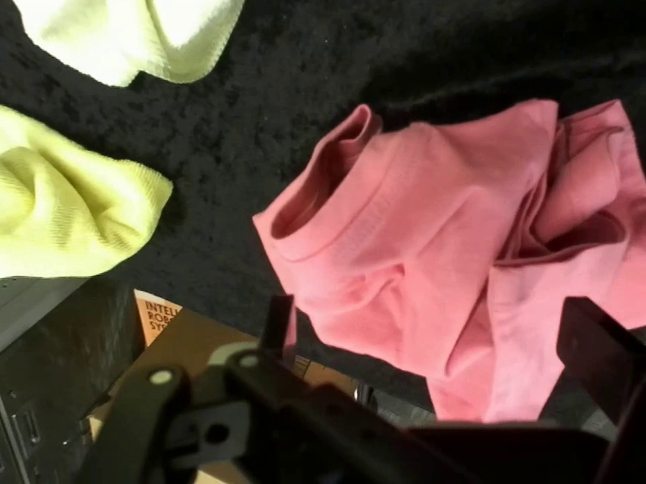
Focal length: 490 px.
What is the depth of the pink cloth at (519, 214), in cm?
21.5
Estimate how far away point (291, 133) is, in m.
0.258
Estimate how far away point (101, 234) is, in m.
0.275
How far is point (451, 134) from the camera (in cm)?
19.6
